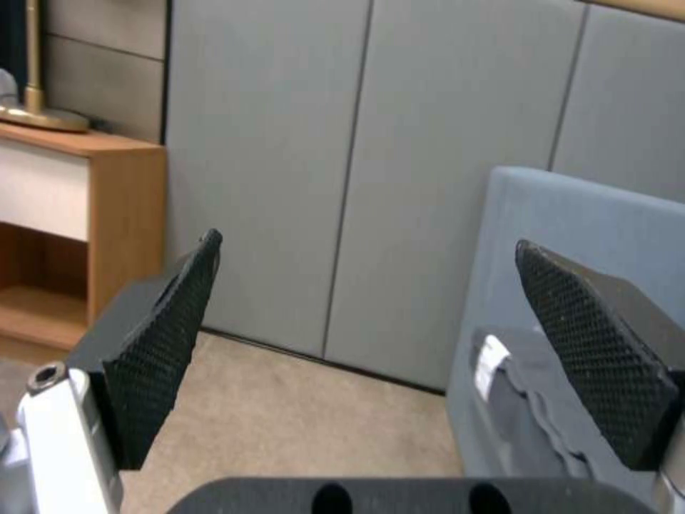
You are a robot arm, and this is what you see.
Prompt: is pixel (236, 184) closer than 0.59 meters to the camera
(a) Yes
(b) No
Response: b

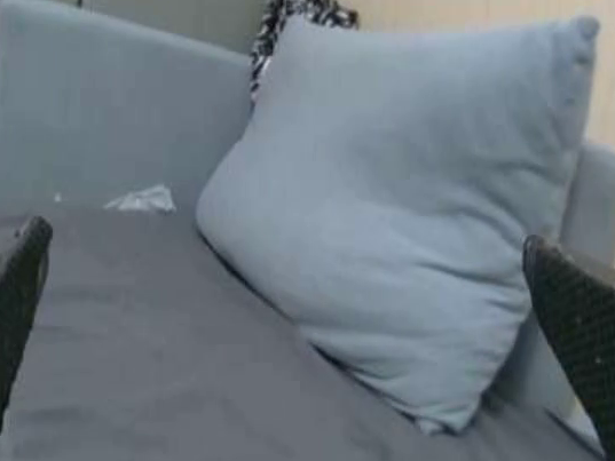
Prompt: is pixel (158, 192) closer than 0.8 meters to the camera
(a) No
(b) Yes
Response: a

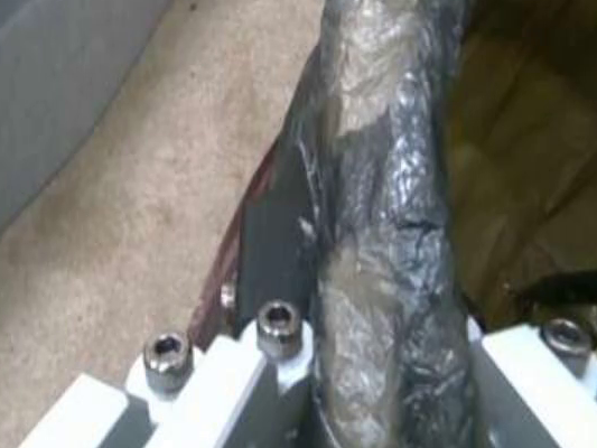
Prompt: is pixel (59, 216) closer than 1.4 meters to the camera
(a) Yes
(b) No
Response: a

